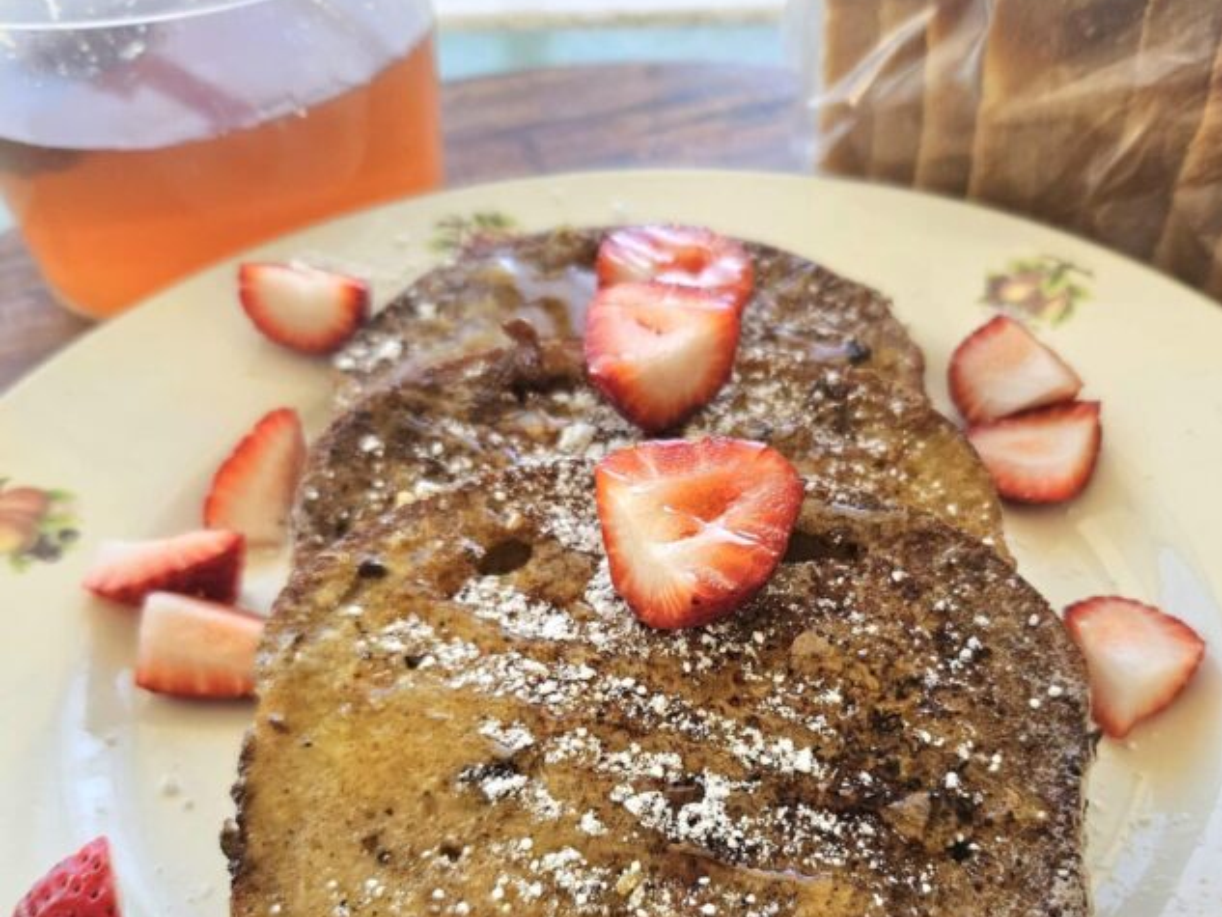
Estimate the camera's range to the french toast slice at pixel (x=665, y=807). In millimeters, please. Number only.

284

